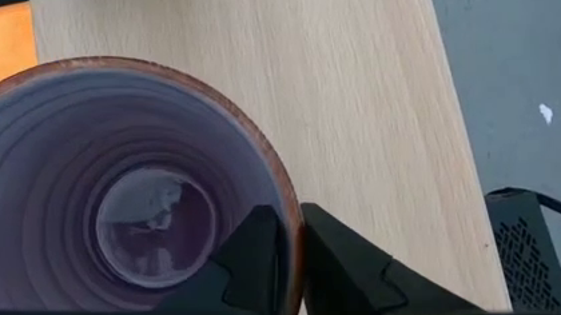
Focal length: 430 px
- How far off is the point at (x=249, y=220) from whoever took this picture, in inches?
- 3.7 in
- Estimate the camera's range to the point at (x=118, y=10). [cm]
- 18.8 cm
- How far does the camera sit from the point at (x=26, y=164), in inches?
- 4.1 in
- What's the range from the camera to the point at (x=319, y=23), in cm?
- 20.4 cm
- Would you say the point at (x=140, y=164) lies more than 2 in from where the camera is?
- yes
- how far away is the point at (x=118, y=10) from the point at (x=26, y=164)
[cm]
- 10.8 cm
